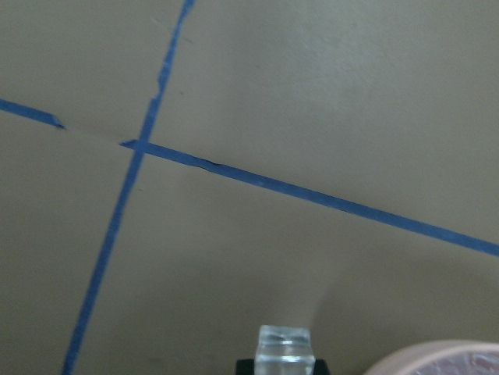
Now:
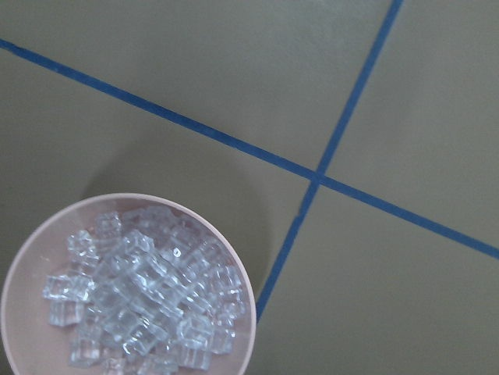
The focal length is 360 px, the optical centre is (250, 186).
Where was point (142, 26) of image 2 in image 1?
[357, 126]
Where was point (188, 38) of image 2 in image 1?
[411, 134]
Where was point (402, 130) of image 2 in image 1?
out of view
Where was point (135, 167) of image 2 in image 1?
[370, 288]
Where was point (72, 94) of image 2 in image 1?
[287, 210]
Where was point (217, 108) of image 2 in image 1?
[457, 208]
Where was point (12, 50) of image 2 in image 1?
[213, 167]
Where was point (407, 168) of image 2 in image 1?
out of view
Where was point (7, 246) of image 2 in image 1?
out of view
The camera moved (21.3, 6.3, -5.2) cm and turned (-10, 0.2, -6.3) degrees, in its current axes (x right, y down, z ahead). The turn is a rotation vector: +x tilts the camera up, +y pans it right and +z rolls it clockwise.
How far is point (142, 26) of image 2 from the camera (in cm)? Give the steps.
Match in image 1: (357, 126)
Lens distortion: small
With the camera's turn undone = (357, 126) rotated by (10, -0.2, 6.3) degrees = (370, 72)
Disparity in x = 370 − 142 = 228 px
Pixels from centre = 370 − 250 = 120 px
Depth = (focal length × move right − pixels from centre × move ahead) ÷ disparity = (360 × 21.3 − 120 × (-5.2)) ÷ 228 = (7668 − (-624)) ÷ 228 = 8292 ÷ 228 = 36.4 cm
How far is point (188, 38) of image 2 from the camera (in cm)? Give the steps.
Match in image 1: (411, 134)
Lens distortion: small
With the camera's turn undone = (411, 134) rotated by (10, -0.2, 6.3) degrees = (424, 87)
Disparity in x = 424 − 188 = 236 px
Pixels from centre = 424 − 250 = 174 px
Depth = (focal length × move right − pixels from centre × move ahead) ÷ disparity = (360 × 21.3 − 174 × (-5.2)) ÷ 236 = (7668 − (-904.8)) ÷ 236 = 8572.8 ÷ 236 = 36.3 cm
